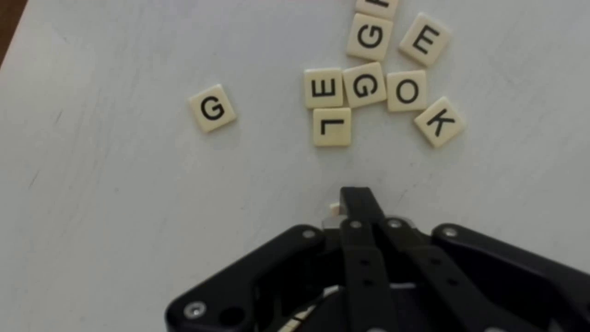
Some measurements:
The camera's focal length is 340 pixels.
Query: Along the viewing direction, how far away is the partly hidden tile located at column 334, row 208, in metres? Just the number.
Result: 0.176
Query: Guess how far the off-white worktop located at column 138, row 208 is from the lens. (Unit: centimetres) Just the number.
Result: 18.1
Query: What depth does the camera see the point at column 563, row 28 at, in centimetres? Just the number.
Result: 15.8
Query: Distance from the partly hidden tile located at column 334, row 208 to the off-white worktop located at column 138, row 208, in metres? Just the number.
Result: 0.104
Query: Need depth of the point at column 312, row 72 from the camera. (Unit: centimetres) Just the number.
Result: 16.3
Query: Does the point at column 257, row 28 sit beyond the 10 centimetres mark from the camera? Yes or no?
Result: yes
